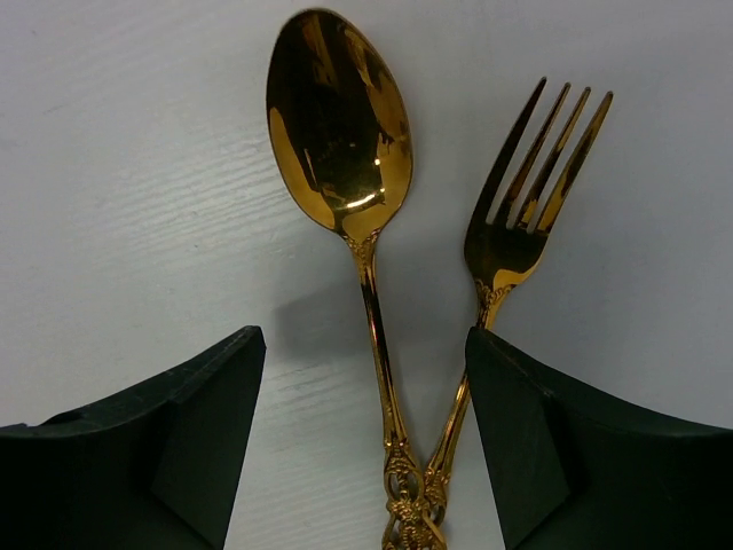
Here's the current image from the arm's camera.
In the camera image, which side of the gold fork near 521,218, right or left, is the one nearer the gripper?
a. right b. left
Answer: b
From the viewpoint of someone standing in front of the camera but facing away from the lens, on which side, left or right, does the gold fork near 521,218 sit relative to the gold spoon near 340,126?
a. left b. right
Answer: b
